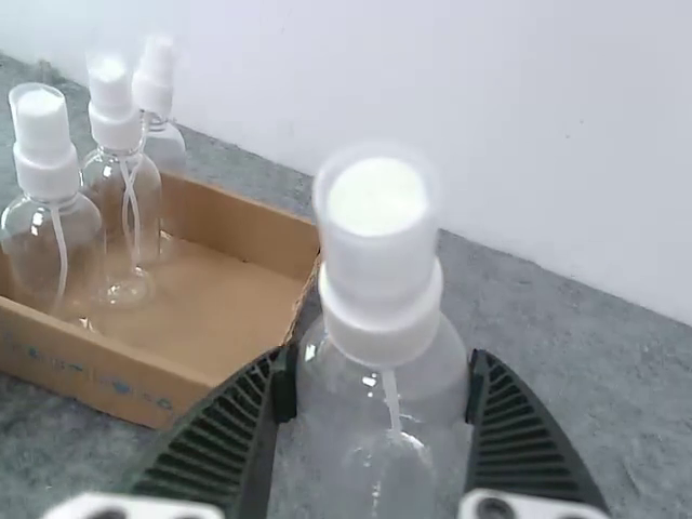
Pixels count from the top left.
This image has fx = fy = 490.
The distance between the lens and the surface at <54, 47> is 52 cm.
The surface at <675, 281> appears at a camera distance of 48 cm.
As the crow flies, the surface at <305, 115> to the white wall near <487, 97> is 18 cm.
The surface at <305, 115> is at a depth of 49 cm.
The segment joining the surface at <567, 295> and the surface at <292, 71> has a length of 35 cm.
